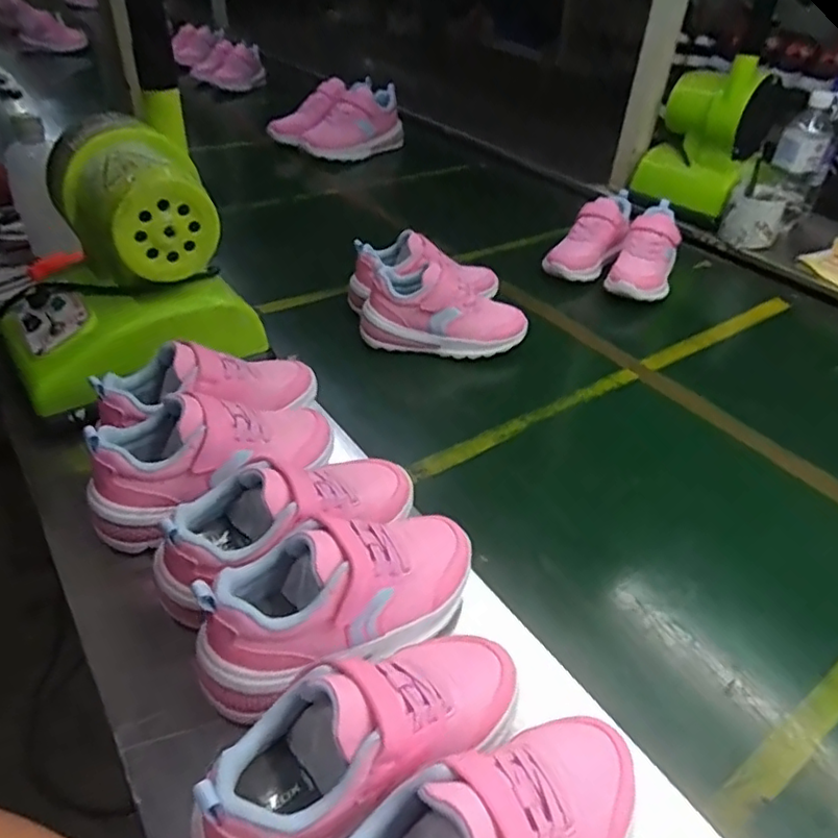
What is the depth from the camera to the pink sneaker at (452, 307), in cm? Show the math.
Opposite edges: (362, 304), (528, 323)
Physical span across the view ~ 19.9 cm
Apparent span = sqrt((528 - 362)**2 + (323 - 304)**2) = 167 px
Focal length ~ 650 px
Distance from the camera = focal length * physical span / apparent span = 650 * 19.9 / 167 = 77.5 cm
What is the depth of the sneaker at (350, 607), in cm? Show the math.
Opposite edges: (196, 664), (467, 534)
Physical span across the view ~ 19.6 cm
Apparent span = sqrt((467 - 196)**2 + (664 - 534)**2) = 301 px
Distance from the camera = focal length * physical span / apparent span = 650 * 19.6 / 301 = 42.3 cm
